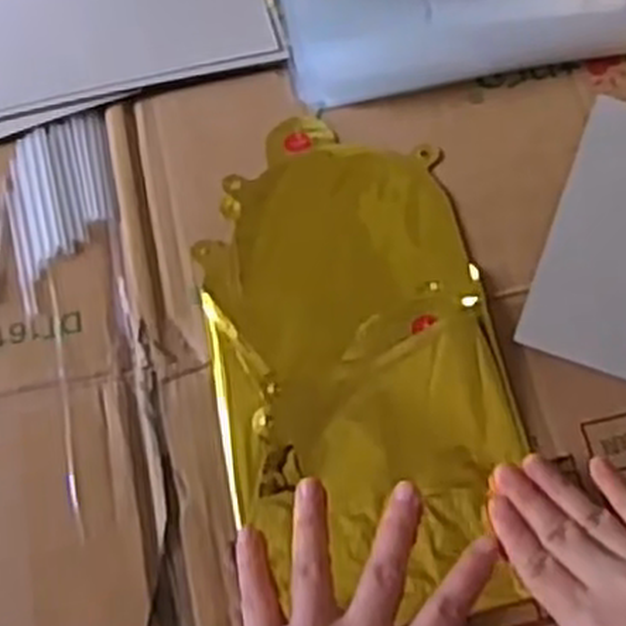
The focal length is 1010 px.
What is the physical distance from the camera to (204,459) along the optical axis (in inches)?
20.16

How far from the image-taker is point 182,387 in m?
0.528

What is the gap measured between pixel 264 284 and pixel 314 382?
0.201ft

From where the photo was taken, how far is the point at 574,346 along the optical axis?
0.520 metres

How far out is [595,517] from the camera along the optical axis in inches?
18.82

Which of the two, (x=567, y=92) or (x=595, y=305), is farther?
(x=567, y=92)

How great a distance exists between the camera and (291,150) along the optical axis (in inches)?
22.97

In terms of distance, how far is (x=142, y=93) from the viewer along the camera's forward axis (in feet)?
1.991

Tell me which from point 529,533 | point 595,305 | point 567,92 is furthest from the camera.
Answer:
point 567,92

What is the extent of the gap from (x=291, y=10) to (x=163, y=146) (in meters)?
0.116

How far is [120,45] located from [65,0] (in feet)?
0.186

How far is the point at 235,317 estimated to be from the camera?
53.5cm

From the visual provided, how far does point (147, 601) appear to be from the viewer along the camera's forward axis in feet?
1.604

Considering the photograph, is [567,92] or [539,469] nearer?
[539,469]

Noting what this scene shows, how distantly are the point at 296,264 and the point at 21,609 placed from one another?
0.718ft

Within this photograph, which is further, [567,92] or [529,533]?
[567,92]

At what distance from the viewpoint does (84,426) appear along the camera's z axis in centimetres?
52.1

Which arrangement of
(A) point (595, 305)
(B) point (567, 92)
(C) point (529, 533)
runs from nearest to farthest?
(C) point (529, 533), (A) point (595, 305), (B) point (567, 92)

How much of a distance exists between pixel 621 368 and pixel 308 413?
16.2 centimetres

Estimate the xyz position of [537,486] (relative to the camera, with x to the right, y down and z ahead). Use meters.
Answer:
(0.109, 0.084, 0.490)

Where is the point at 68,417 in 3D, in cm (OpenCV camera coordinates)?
(-12.5, 5.3, 52.3)

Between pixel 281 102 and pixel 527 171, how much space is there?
6.00 inches

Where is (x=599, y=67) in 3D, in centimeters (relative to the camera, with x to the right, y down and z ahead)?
(17.4, -14.9, 60.1)
